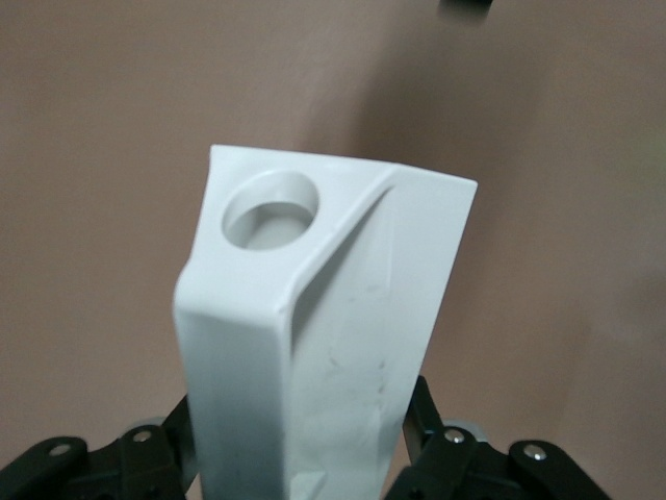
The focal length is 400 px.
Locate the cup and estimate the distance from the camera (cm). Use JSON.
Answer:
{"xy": [324, 313], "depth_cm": 12.1}

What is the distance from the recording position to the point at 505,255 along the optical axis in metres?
0.522

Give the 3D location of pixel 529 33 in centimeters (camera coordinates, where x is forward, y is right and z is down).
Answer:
(53.7, 25.9, -29.6)

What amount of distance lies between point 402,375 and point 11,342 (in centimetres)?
48.9

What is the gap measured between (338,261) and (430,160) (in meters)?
0.433

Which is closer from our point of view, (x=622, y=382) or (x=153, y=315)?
(x=153, y=315)

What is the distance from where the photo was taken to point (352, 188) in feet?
0.335

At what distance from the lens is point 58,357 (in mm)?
449

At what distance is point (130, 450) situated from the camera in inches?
4.09

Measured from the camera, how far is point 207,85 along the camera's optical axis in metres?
0.481

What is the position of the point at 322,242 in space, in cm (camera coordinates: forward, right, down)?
(9.4, -0.3, -0.3)

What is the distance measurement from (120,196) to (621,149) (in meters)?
0.652

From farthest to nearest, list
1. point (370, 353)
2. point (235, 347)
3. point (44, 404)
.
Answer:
point (44, 404)
point (370, 353)
point (235, 347)

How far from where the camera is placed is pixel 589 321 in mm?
534

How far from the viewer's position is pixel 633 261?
54.5 cm

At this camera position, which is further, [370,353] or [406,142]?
[406,142]

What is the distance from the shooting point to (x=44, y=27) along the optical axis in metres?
0.459

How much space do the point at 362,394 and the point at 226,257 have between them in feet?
0.252
